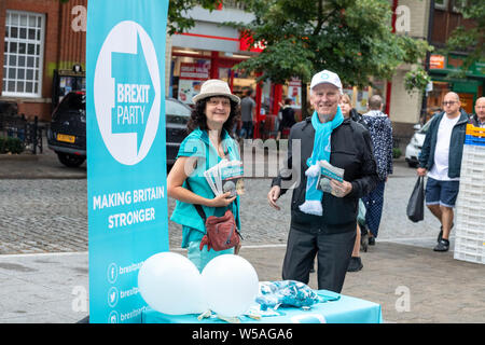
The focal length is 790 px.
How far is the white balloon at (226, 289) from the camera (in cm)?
348.6
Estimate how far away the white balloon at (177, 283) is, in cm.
352.1
